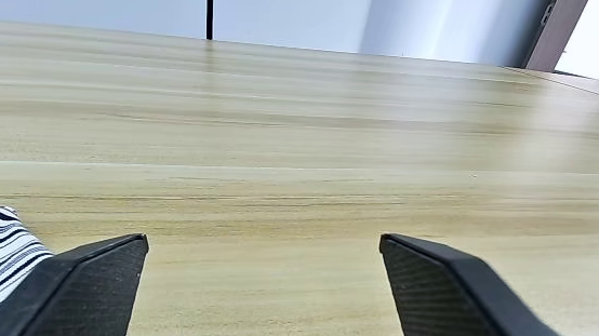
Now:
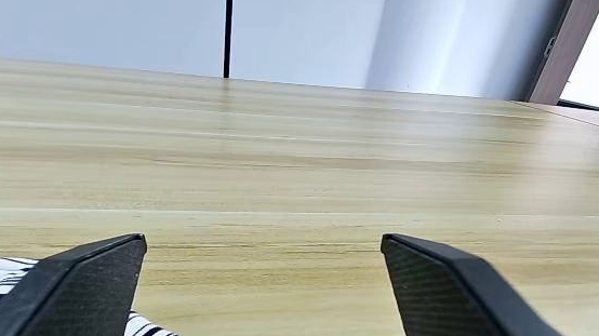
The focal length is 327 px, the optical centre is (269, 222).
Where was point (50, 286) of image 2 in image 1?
on the gripper
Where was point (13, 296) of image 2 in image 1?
on the gripper
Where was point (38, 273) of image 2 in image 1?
on the gripper
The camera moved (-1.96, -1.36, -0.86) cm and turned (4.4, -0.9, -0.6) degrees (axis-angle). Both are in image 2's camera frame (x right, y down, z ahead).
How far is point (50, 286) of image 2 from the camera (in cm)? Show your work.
In image 1: it moves with the camera, so can't triangulate
Estimated depth ≈ 6.2 cm
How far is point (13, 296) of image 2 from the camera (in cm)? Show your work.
In image 1: it moves with the camera, so can't triangulate
Estimated depth ≈ 6.1 cm
